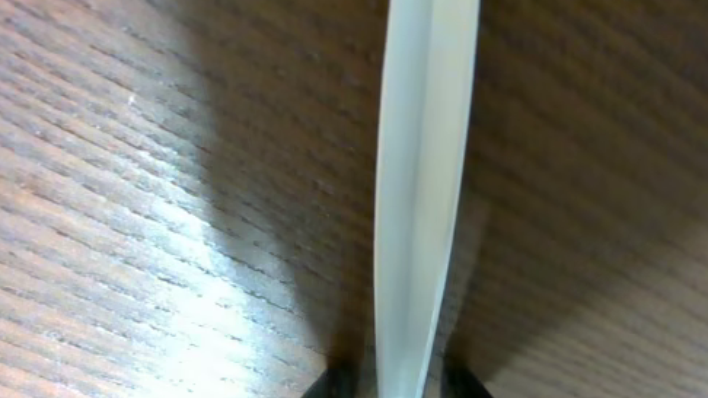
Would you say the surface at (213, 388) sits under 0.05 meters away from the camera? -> no
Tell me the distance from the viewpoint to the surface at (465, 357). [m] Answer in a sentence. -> The camera is 0.089 meters from the surface at (465, 357).
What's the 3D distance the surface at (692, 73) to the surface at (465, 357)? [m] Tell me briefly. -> About 0.060 meters apart.
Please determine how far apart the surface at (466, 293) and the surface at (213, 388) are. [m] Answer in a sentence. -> The distance is about 0.056 meters.
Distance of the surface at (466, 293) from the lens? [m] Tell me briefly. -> 0.081 meters, roughly.
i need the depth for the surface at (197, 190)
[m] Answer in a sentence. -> The surface at (197, 190) sits about 0.075 meters away.
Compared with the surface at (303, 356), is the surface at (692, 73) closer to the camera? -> yes
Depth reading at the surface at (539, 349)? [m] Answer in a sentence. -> The depth is 0.087 meters.
